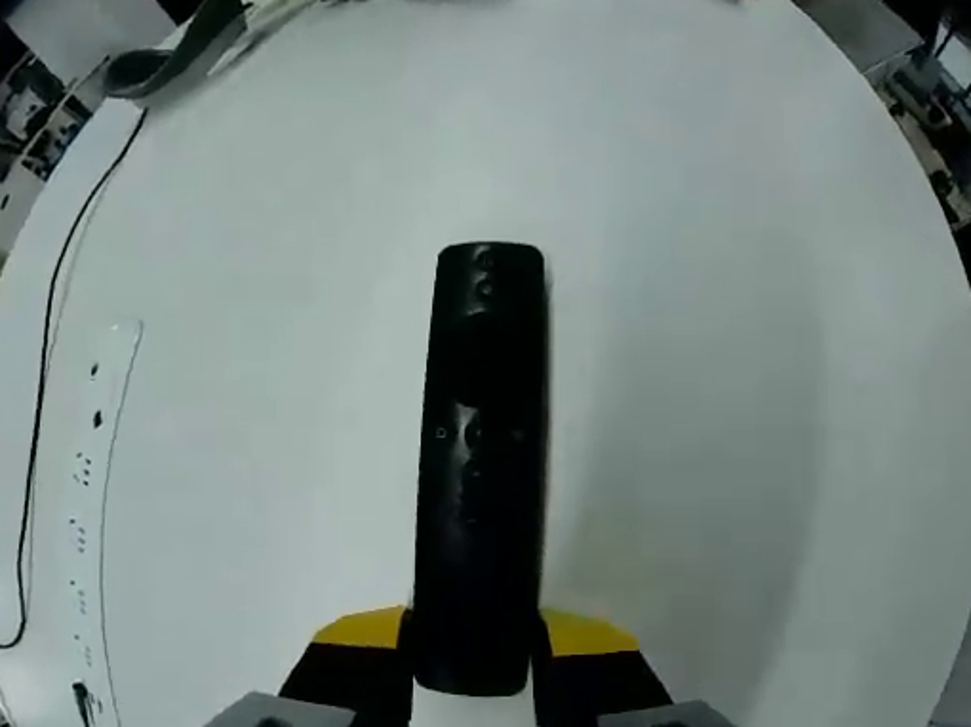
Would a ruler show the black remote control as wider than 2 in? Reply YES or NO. NO
